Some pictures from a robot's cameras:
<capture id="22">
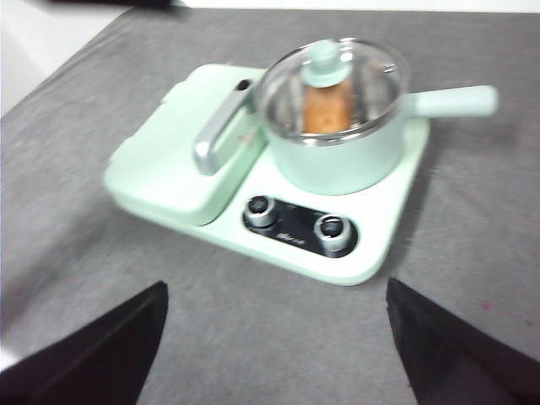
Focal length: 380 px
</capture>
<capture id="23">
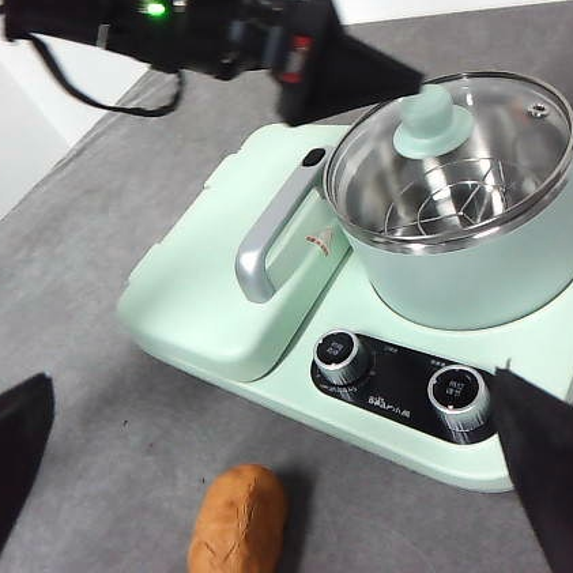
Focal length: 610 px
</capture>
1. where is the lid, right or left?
Right.
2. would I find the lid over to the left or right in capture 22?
Right.
